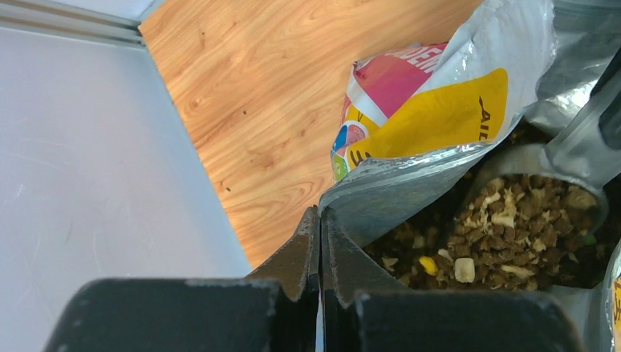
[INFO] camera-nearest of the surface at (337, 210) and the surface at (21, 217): the surface at (337, 210)
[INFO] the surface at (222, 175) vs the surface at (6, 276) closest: the surface at (6, 276)
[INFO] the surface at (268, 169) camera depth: 487 millimetres
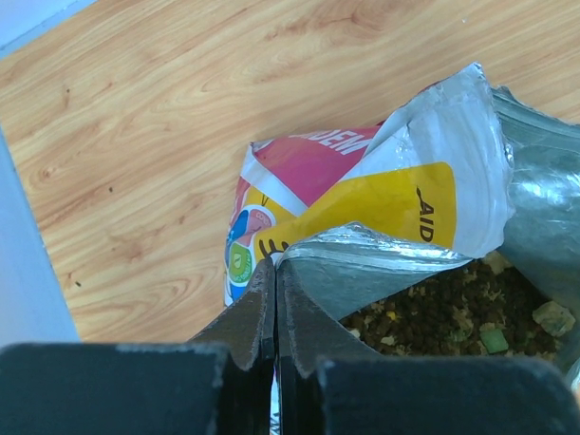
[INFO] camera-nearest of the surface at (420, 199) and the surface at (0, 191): the surface at (420, 199)
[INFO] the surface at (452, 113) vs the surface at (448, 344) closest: the surface at (452, 113)
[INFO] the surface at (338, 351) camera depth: 74 millimetres
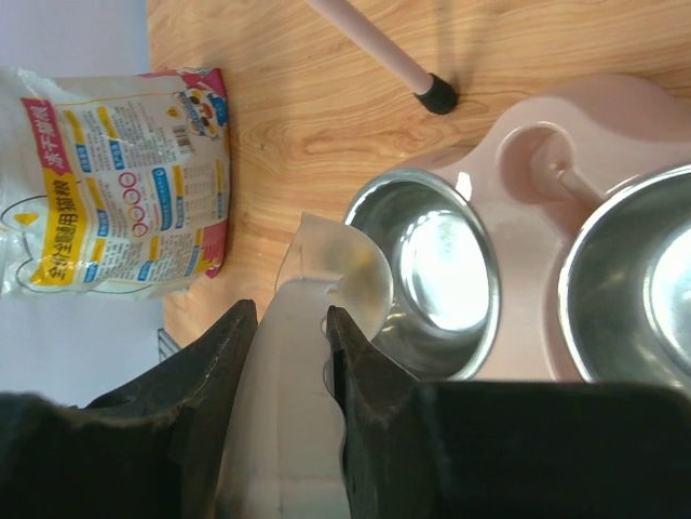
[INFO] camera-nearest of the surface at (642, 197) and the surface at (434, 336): the surface at (642, 197)
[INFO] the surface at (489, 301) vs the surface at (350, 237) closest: the surface at (350, 237)
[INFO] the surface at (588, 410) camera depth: 34 millimetres
